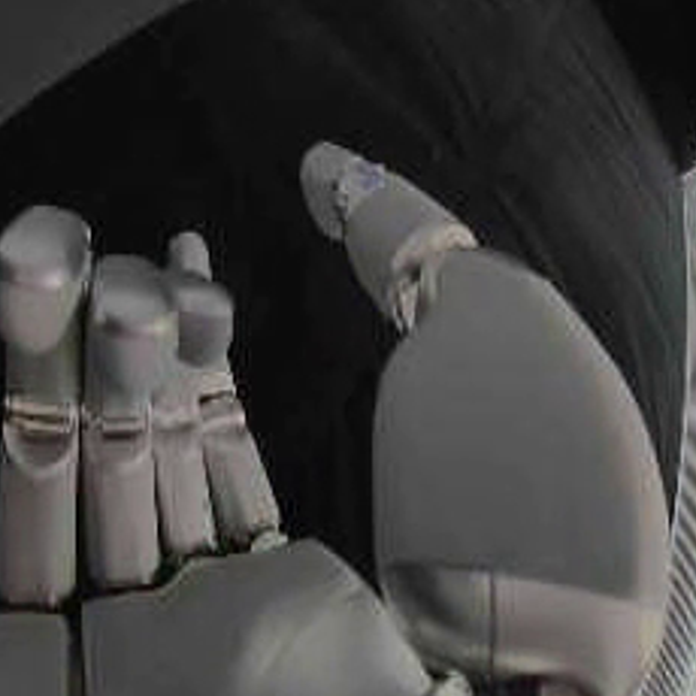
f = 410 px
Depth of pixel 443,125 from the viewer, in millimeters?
935
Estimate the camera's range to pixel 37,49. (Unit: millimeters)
191
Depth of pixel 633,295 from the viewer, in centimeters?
136.4
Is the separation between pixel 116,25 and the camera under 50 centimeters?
Yep.
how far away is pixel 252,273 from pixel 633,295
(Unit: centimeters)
146.9
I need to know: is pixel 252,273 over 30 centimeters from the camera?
Yep.
